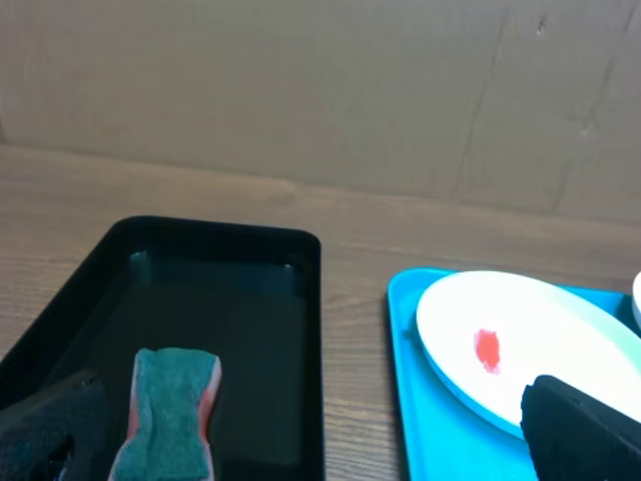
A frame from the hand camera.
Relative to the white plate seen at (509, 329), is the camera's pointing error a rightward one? no
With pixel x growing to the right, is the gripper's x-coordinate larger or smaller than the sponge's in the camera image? larger
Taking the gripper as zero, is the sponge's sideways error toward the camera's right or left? left
